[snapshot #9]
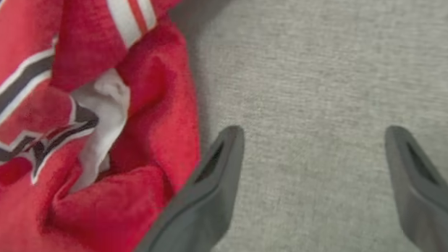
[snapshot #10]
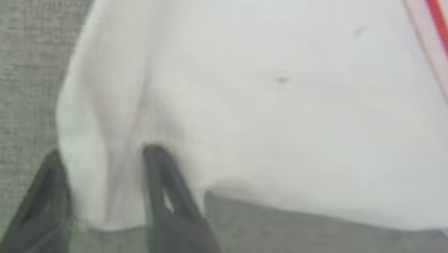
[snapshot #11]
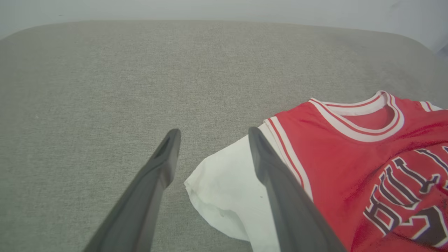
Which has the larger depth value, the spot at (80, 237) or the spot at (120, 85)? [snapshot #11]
The spot at (120, 85) is farther.
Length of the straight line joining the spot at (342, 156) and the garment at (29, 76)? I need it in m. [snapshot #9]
My estimate is 0.113 m.
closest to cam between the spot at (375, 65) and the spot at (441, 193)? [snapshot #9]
The spot at (441, 193) is in front.
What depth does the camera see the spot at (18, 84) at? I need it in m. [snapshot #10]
Its depth is about 0.096 m.
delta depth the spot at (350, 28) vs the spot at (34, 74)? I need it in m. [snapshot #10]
Estimated 0.026 m.
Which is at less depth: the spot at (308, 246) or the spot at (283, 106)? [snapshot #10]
Closer: the spot at (283, 106)
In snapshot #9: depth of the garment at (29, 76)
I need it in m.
The camera is 0.128 m from the garment at (29, 76).
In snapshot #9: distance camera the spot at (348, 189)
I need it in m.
Roughly 0.136 m from the viewpoint.
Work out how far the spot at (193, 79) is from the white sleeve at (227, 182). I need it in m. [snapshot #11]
Approximately 0.157 m.
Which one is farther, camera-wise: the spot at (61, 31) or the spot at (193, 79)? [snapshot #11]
That would be the spot at (61, 31).
